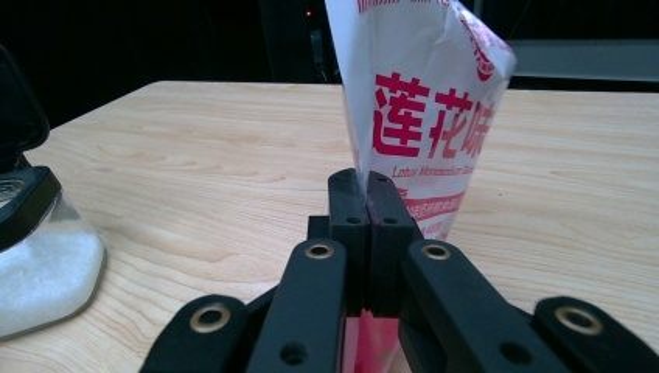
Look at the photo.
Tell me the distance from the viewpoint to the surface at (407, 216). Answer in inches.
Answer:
Estimated at 3.3in.
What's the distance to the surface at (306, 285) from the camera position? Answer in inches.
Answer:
Maybe 2.4in.
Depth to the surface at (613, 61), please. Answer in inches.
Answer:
Close to 47.7in.
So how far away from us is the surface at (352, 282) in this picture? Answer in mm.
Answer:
The camera is 82mm from the surface at (352, 282).
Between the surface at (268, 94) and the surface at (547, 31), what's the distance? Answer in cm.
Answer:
My estimate is 128.1cm.
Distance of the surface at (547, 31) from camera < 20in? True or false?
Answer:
False
